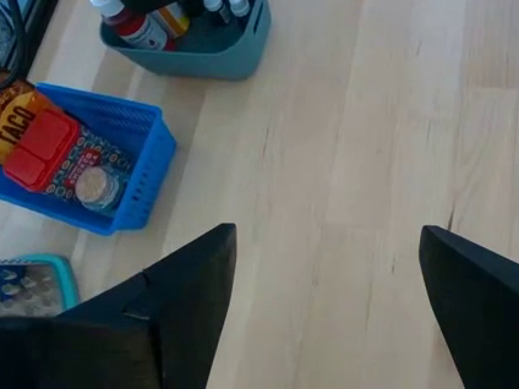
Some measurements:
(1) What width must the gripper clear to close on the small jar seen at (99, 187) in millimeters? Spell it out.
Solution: Thirty-seven millimetres.
